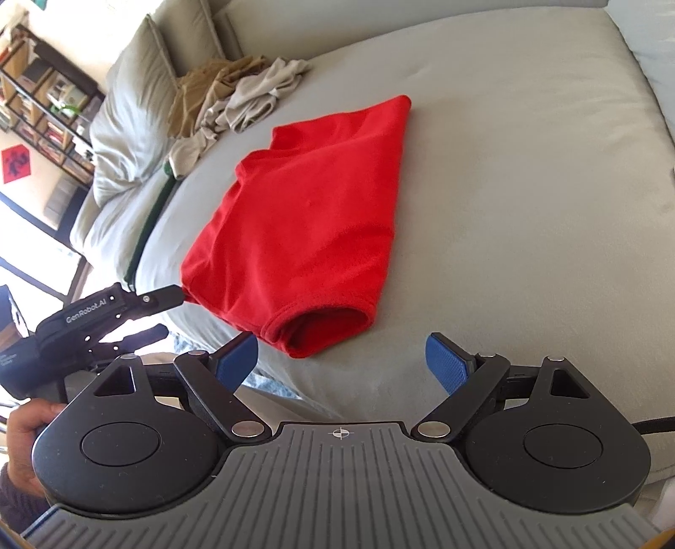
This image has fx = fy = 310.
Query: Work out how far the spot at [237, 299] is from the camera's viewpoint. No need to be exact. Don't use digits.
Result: twenty-six centimetres
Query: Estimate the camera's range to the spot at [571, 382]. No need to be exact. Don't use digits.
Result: seven centimetres
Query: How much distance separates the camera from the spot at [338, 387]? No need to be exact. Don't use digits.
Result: twenty centimetres
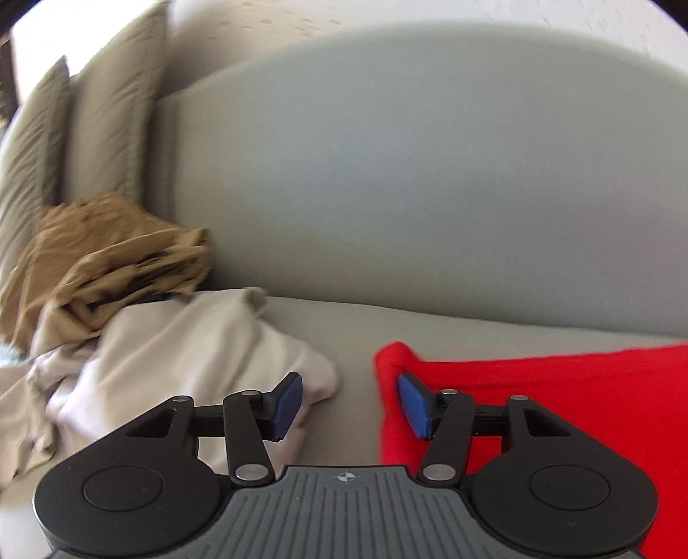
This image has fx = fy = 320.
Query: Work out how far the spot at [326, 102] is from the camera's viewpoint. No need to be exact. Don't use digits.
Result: twenty-six centimetres
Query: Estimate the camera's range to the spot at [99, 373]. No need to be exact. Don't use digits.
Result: fifteen centimetres
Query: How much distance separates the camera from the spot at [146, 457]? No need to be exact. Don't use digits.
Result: six centimetres
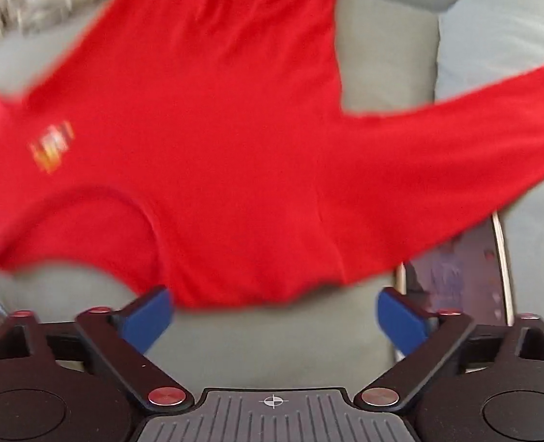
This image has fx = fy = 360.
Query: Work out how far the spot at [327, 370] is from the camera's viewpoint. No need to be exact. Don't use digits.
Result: twenty-one centimetres
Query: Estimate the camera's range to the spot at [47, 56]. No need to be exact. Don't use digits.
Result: forty centimetres
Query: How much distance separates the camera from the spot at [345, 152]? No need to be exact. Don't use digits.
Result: twenty-eight centimetres
